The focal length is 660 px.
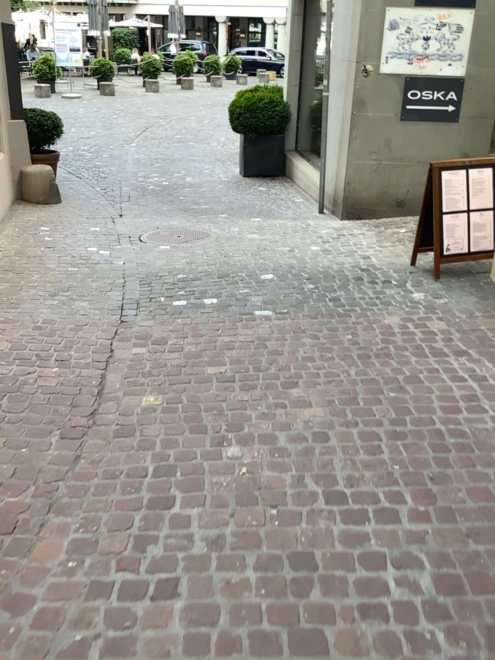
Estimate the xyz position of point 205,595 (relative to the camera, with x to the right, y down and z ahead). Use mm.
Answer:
(-126, 787, 1970)

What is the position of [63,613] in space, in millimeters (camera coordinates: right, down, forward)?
(-530, 816, 1911)

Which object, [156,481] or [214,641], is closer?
[214,641]

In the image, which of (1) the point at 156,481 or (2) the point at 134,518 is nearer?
(2) the point at 134,518

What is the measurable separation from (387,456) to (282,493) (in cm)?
49

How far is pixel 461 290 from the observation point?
4652 millimetres

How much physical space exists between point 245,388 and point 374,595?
144 centimetres

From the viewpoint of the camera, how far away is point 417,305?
4.35m

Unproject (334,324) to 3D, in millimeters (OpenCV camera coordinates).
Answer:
(540, -37, 4057)

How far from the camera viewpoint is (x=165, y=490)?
2473 millimetres

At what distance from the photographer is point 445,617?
1886mm

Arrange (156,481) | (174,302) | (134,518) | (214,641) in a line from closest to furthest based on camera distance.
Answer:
1. (214,641)
2. (134,518)
3. (156,481)
4. (174,302)

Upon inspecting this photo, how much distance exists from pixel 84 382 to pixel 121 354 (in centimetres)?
38

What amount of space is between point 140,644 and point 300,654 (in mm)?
433

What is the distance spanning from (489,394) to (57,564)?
209 centimetres

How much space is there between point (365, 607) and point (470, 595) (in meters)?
0.32

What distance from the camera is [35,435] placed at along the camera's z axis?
2.83m

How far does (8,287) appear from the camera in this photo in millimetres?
4638

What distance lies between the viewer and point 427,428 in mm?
2851

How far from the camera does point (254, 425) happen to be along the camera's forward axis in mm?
2916

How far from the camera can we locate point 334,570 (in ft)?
6.77

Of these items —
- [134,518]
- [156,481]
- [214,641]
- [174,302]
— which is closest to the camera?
[214,641]
